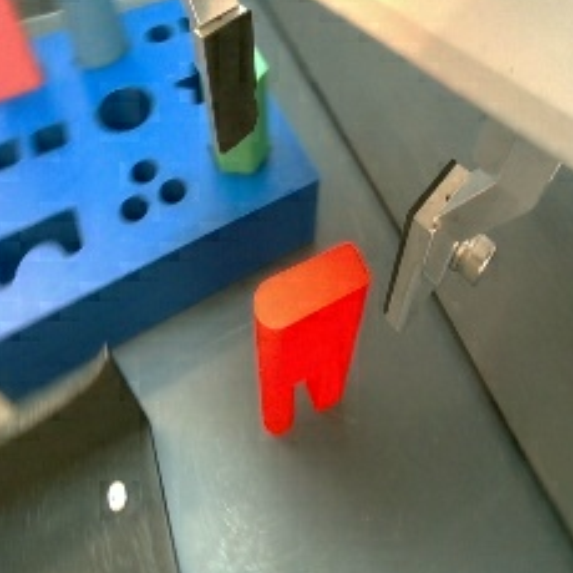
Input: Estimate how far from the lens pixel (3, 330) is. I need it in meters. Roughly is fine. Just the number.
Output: 0.22
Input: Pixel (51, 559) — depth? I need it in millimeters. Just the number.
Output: 206
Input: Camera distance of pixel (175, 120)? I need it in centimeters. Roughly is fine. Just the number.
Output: 30
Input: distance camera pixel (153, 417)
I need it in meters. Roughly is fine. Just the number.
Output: 0.25
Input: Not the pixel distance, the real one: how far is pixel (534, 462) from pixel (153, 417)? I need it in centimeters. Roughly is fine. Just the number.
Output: 23
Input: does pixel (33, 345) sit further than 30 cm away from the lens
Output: no
